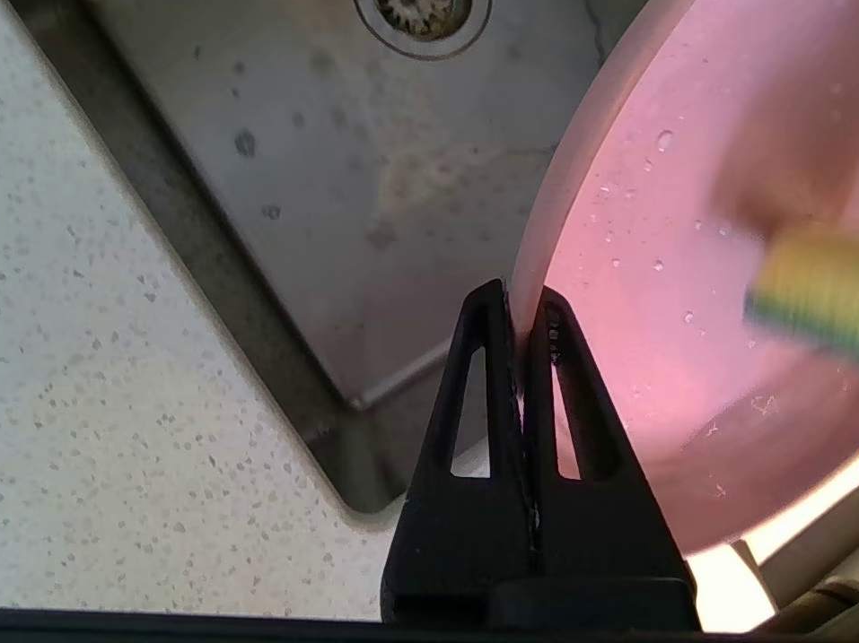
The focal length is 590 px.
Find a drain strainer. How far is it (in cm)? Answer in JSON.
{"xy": [427, 27], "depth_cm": 50.1}
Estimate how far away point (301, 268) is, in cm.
46.2
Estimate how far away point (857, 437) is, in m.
0.20
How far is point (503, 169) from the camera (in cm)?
50.9
